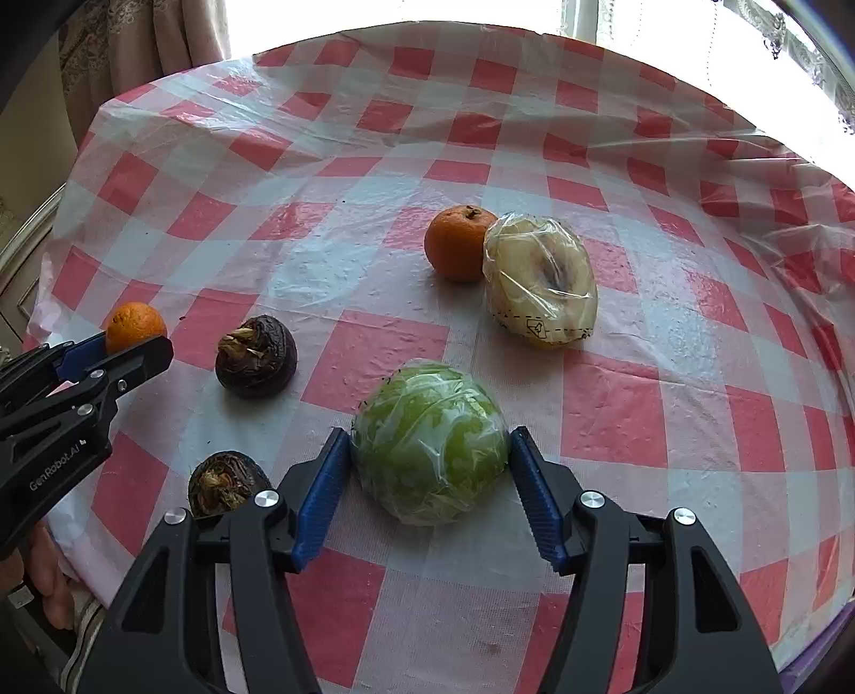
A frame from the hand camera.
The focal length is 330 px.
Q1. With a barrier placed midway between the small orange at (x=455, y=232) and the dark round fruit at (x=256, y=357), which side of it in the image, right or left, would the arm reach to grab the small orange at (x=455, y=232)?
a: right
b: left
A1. a: right

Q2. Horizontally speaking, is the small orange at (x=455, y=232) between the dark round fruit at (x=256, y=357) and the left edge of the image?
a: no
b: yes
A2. a: no

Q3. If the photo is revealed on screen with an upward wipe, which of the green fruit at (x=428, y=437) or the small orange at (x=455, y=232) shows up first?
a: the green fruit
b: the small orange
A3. a: the green fruit

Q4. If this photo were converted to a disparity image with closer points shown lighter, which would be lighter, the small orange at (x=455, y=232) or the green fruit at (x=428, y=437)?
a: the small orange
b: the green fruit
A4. b: the green fruit

